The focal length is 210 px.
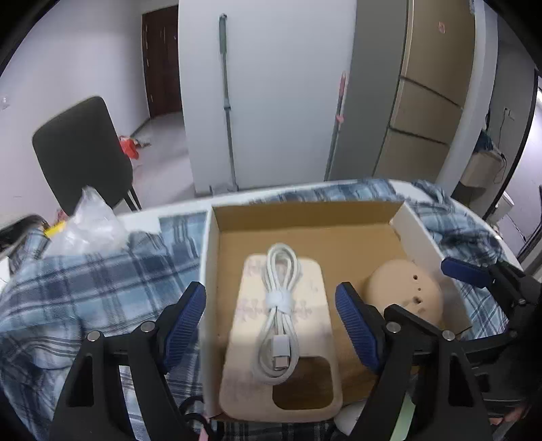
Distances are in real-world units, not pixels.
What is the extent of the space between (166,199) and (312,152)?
112.5 centimetres

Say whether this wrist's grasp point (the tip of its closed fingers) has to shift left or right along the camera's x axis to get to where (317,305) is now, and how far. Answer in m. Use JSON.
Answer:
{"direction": "right", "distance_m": 0.037}

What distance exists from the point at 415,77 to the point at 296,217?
888mm

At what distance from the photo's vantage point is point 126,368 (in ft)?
0.383

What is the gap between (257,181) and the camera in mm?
1378

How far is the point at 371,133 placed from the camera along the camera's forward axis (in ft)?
2.873

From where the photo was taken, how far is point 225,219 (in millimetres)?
212

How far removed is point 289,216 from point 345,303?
5.32 inches

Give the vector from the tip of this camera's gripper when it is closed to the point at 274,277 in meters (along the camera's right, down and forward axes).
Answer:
(0.003, 0.001, 0.020)

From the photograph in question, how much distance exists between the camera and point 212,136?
1095 millimetres

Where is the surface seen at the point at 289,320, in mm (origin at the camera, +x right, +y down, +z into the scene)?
(12, 59, 126)

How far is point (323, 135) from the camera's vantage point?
1.206m

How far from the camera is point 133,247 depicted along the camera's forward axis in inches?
7.28

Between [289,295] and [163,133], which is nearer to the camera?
[289,295]

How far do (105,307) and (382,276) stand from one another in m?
0.243

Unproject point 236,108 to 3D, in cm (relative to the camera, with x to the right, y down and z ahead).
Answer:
(-19.0, -66.3, 100.2)

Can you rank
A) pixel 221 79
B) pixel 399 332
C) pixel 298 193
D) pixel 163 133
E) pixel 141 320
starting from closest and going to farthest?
pixel 399 332 < pixel 141 320 < pixel 298 193 < pixel 221 79 < pixel 163 133

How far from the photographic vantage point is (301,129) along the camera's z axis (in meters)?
1.155

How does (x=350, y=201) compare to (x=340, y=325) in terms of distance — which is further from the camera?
(x=350, y=201)

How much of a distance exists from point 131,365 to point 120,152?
996mm

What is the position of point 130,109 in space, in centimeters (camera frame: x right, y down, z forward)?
(-207.9, -177.0, 218.7)

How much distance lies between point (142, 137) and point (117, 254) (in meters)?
3.106

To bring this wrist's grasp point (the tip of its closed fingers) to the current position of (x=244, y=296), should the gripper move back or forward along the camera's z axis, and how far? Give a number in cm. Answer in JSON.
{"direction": "forward", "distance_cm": 2.6}

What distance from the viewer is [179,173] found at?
1708 mm

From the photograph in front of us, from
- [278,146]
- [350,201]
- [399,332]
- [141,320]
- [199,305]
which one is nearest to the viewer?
[399,332]

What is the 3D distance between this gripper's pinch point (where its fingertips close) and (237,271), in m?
0.071
